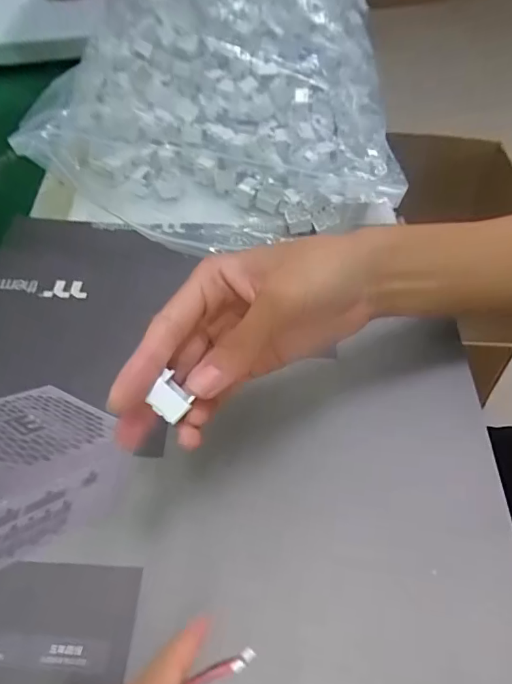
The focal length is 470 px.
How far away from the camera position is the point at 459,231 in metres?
0.28

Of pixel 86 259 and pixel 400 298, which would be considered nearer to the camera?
pixel 400 298

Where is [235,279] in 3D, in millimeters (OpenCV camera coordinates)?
(-10, -30, 231)

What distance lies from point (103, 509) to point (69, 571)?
1.41 inches

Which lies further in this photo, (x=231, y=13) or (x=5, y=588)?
(x=231, y=13)

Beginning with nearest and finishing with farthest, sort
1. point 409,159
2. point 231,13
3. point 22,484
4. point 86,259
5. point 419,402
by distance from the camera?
1. point 22,484
2. point 419,402
3. point 86,259
4. point 231,13
5. point 409,159

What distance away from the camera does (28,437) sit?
29.2 cm

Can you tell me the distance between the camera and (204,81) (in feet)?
1.49

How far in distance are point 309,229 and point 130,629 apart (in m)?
0.32

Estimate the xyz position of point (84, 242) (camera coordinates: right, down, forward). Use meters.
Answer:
(-0.143, -0.082, 0.390)

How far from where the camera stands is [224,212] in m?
0.42

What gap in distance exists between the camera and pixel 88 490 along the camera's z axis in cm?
26.9

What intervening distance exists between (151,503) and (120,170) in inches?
12.66

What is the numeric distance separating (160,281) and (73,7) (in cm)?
55.9

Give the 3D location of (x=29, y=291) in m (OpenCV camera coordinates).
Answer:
(-0.179, -0.039, 0.368)

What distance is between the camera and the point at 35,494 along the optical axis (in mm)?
268

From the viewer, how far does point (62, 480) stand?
27.3cm

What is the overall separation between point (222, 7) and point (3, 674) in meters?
0.50

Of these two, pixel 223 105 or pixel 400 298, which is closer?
pixel 400 298

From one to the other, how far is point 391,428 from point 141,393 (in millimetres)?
174

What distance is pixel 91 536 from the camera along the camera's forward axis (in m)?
0.25

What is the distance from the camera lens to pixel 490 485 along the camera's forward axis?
27.1cm

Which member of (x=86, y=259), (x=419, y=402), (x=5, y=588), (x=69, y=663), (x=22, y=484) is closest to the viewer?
(x=69, y=663)
